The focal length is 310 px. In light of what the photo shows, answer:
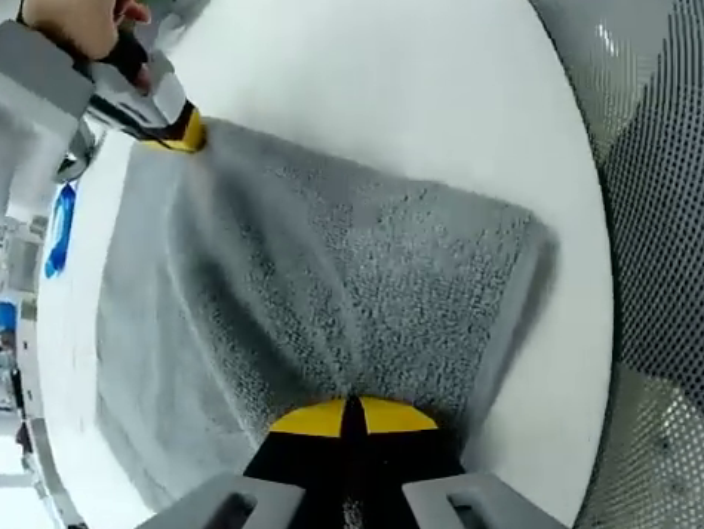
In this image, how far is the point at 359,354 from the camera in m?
0.12

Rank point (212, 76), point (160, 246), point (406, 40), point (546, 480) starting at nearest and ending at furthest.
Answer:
point (546, 480)
point (406, 40)
point (160, 246)
point (212, 76)

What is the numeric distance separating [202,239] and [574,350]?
7.10 inches

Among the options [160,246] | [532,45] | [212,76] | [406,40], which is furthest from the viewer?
[212,76]

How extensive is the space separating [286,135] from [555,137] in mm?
142

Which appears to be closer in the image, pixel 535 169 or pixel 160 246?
pixel 535 169

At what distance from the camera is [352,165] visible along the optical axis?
0.14 m

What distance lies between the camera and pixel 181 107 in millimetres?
143

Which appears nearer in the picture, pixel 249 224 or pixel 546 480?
pixel 546 480

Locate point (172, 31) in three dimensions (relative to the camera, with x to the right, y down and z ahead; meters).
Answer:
(-0.304, -0.381, 0.348)

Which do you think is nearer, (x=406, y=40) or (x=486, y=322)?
(x=486, y=322)

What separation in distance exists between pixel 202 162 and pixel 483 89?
169 millimetres

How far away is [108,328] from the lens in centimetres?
21.1

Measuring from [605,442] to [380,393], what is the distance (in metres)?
0.10

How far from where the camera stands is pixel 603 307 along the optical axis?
88mm

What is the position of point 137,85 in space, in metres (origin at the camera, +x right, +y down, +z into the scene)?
(-0.109, -0.088, 0.111)

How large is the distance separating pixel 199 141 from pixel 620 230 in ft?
0.79

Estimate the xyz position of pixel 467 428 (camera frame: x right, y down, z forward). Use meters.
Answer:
(0.043, 0.063, 0.102)

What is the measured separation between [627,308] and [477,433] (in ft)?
0.25

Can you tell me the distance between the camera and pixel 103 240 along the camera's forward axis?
291 millimetres

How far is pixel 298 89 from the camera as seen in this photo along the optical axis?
0.18 metres

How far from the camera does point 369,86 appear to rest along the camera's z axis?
15.3 centimetres

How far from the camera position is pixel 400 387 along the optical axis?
0.11m
